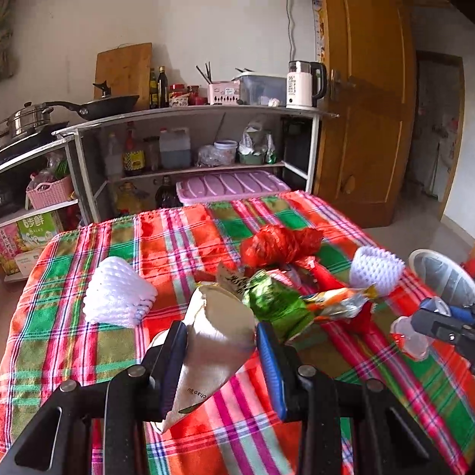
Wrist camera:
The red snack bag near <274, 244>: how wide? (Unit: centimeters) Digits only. 4.8
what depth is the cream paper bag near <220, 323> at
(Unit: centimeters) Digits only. 11.5
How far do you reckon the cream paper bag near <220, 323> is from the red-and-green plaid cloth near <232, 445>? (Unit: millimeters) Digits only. 110
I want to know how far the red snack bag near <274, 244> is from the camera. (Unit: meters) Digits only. 0.278
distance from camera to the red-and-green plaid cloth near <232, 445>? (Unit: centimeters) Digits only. 13.9
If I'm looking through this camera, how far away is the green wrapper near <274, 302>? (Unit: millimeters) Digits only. 187
